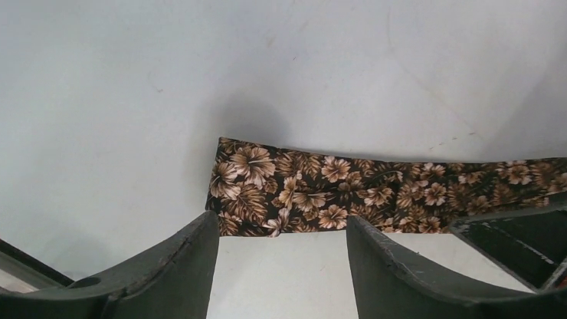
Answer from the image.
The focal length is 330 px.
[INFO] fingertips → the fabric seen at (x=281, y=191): 8 cm
